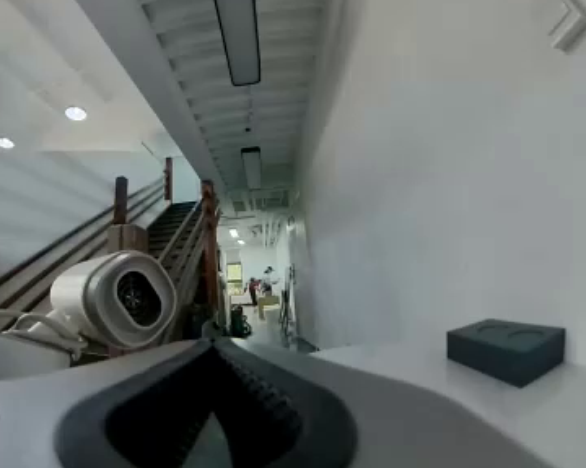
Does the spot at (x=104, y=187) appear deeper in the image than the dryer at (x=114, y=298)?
yes
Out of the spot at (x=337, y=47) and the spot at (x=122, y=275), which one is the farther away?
spot at (x=337, y=47)
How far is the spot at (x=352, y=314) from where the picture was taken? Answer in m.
1.79
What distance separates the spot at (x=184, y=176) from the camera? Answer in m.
5.19
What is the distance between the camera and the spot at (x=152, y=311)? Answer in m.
0.16
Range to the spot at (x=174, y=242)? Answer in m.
1.71
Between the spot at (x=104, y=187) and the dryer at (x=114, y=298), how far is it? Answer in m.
3.71
